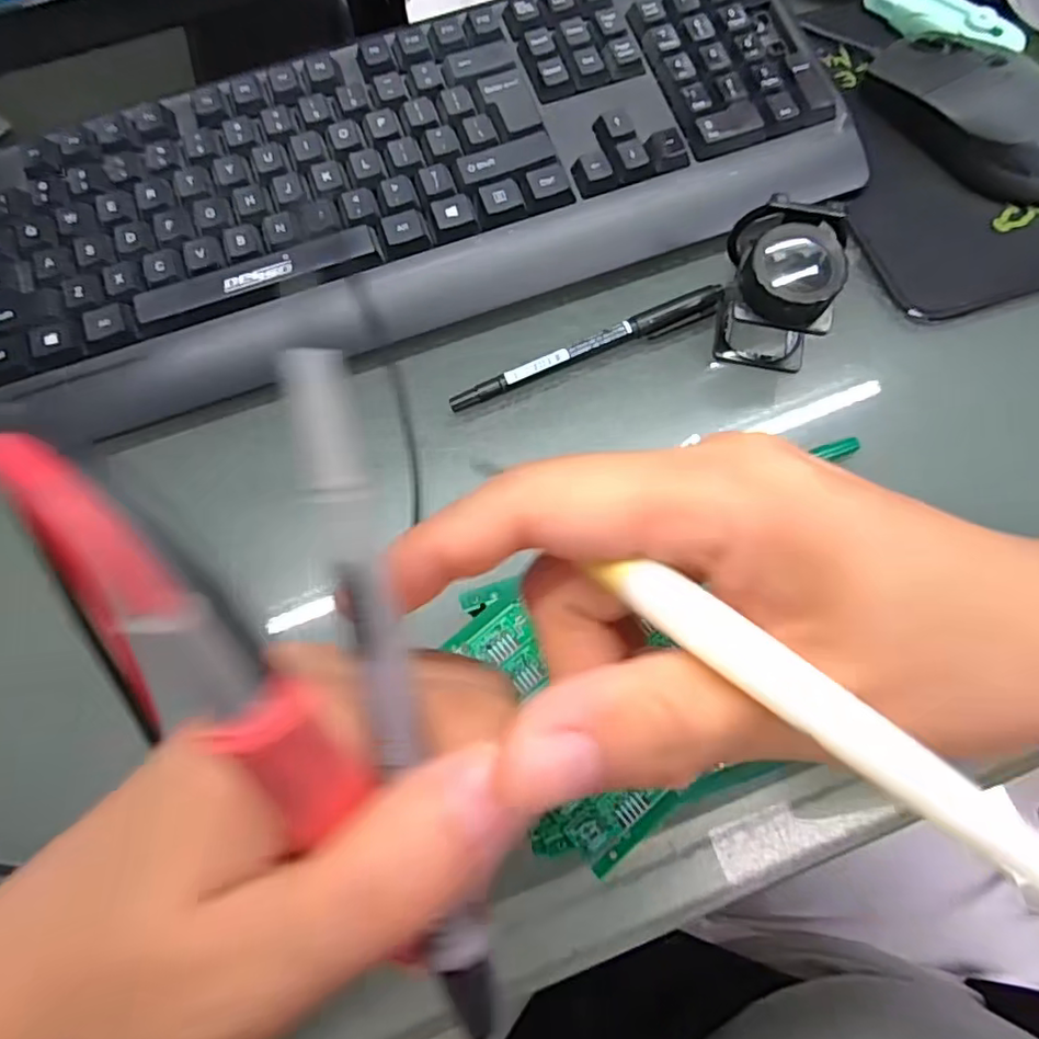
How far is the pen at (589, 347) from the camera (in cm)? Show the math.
Opposite edges: (448, 401), (724, 295)
Real span across the view ~ 13.9 cm
Apparent span = sqrt((724 - 448)**2 + (401 - 295)**2) = 296 px
Focal length ~ 650 px
Distance = focal length * real span / apparent span = 650 * 13.9 / 296 = 30.5 cm
